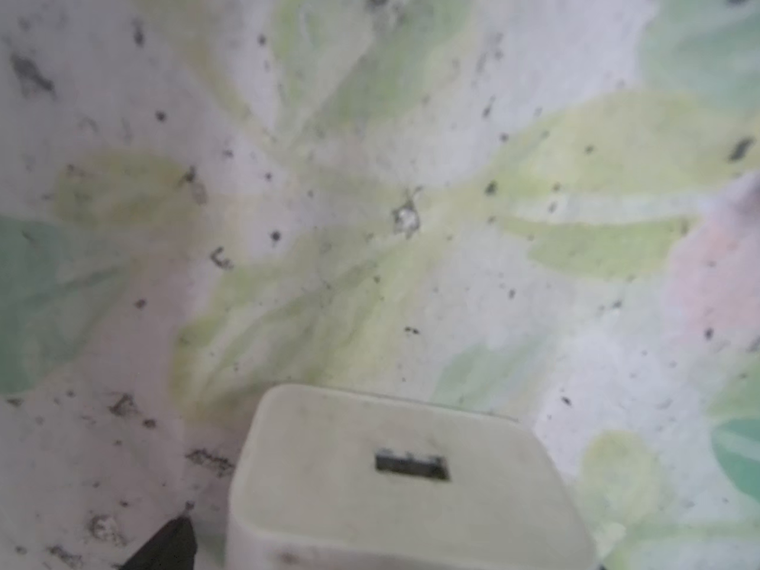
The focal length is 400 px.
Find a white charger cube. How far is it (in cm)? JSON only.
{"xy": [413, 555], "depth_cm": 5.3}
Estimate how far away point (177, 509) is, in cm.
9.1
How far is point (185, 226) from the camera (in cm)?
6.4
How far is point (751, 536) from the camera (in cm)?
9.3
